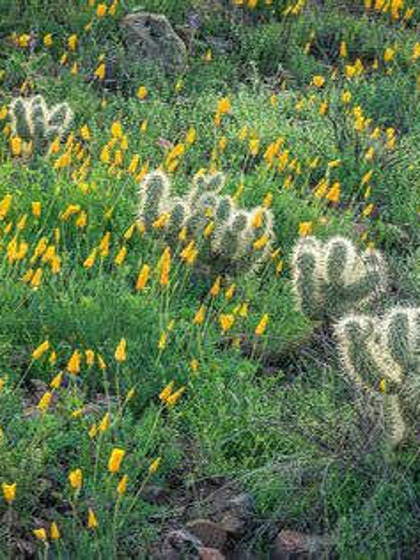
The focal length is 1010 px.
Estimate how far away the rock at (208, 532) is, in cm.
349.2
